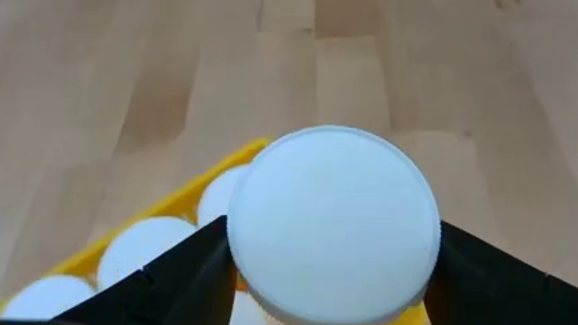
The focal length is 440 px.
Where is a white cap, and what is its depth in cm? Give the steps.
Pixel: (333, 223)
Edge pixels: (229, 230), (439, 230)
Size in the image = 439 - 229 = 210 px
Actual size ~ 4.2 cm
Depth = focal length * actual size / size in the image = 440 * 4.2 / 210 = 8.8 cm
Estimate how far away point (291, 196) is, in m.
0.09
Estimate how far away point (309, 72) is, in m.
0.32
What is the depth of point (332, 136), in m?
0.10
